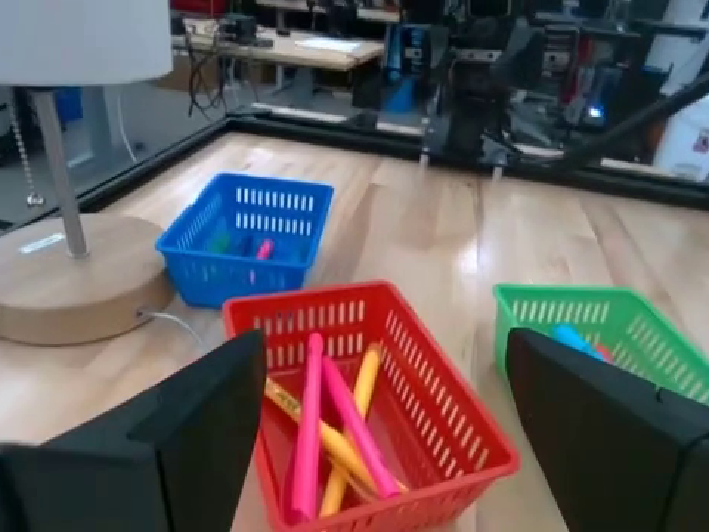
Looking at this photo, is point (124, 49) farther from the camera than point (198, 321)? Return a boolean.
False
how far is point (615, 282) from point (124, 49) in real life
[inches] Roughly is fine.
Roughly 18 in.
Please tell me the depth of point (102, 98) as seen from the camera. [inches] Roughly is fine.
Roughly 102 in.
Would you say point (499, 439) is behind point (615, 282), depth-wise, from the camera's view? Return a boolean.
False
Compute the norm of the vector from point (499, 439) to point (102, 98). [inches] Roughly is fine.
Roughly 117 in.
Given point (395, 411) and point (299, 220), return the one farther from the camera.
Point (299, 220).
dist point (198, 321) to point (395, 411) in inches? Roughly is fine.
Roughly 6 in.
